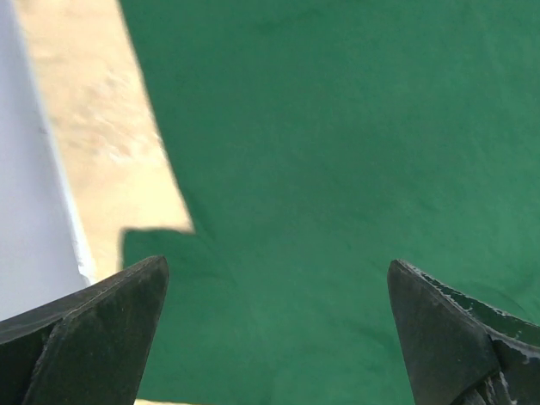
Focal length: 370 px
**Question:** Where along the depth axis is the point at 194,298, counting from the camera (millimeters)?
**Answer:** around 400 mm

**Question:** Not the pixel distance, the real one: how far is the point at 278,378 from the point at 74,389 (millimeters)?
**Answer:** around 349 mm

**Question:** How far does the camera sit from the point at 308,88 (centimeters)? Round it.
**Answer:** around 39 cm

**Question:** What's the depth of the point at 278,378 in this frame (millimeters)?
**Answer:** around 399 mm

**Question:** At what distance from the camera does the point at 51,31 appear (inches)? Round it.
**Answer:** around 16 in

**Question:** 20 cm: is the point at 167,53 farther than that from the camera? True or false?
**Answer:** true

